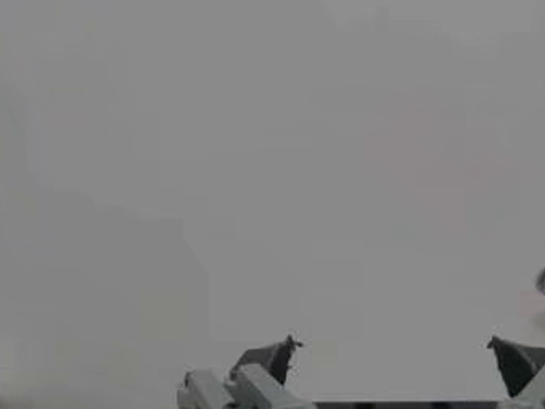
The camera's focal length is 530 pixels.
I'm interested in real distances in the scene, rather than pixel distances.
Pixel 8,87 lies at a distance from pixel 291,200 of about 365 millimeters.
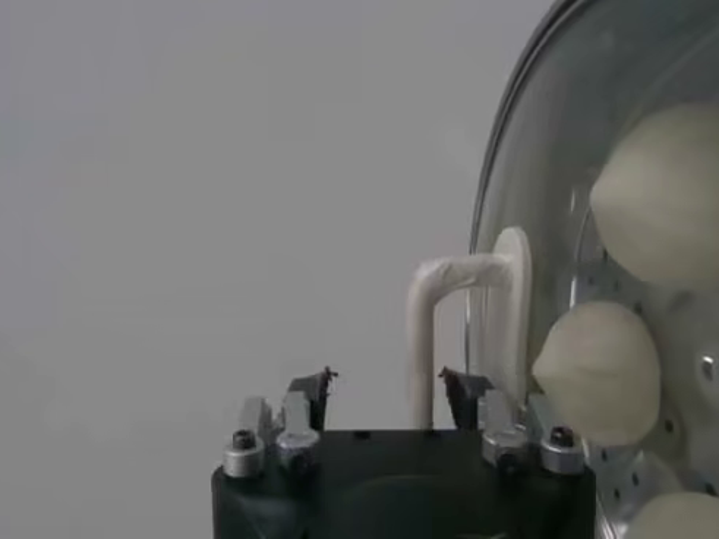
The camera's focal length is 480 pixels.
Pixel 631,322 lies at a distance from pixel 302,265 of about 351 millimeters.
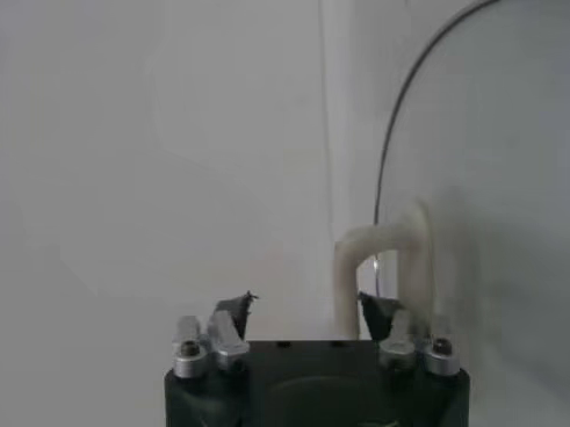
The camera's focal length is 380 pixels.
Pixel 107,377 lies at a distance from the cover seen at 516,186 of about 560 millimeters.
